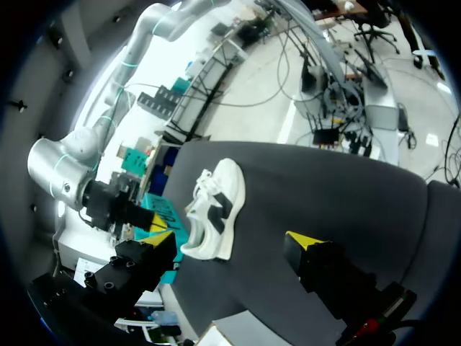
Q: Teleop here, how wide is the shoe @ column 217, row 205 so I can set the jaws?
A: 12.1 centimeters
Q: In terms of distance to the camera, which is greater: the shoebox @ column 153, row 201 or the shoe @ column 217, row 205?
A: the shoebox
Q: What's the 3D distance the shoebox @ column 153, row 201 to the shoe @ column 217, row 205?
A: 50.8 centimeters
